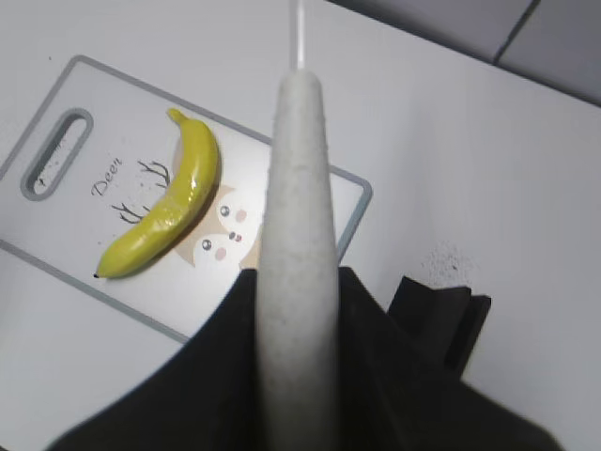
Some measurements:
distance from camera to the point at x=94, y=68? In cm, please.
51.4
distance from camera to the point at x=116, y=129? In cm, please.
49.8
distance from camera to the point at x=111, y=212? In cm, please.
47.9
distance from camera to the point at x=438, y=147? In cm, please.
47.1
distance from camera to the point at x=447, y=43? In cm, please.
50.0
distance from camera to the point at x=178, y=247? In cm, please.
46.6
